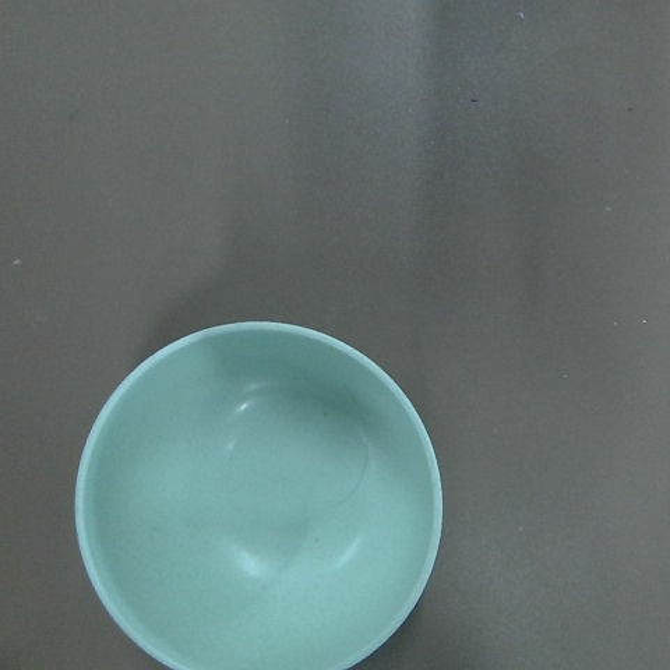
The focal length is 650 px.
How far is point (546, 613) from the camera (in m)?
0.289
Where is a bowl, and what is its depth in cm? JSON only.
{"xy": [260, 487], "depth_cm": 28.7}
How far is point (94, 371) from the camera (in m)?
0.294
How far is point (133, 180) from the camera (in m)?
0.294
